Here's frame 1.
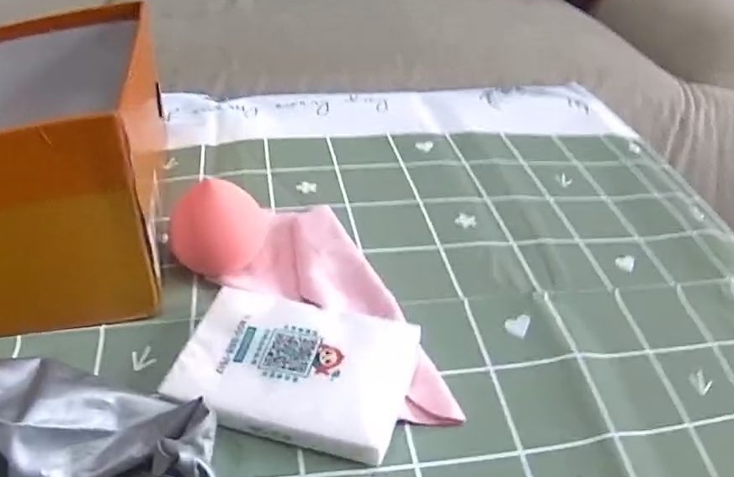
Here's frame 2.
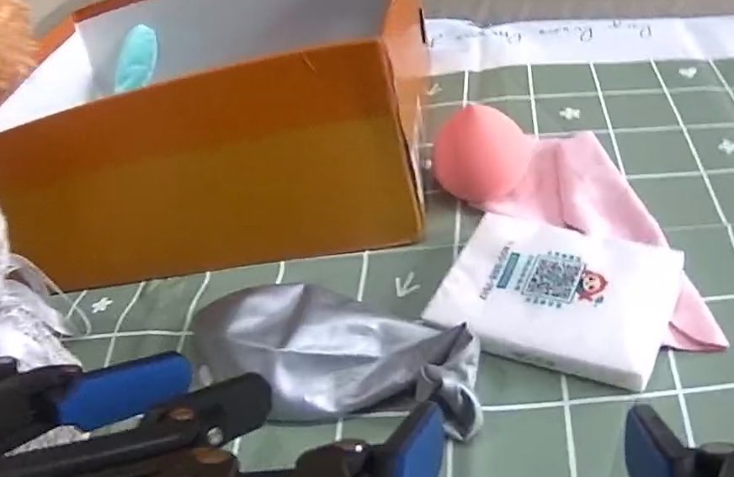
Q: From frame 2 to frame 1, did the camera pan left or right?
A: right
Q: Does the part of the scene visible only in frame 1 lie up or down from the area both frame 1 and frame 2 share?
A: up
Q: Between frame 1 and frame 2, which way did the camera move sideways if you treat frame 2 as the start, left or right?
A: right
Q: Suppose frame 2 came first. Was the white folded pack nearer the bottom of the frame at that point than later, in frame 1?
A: no
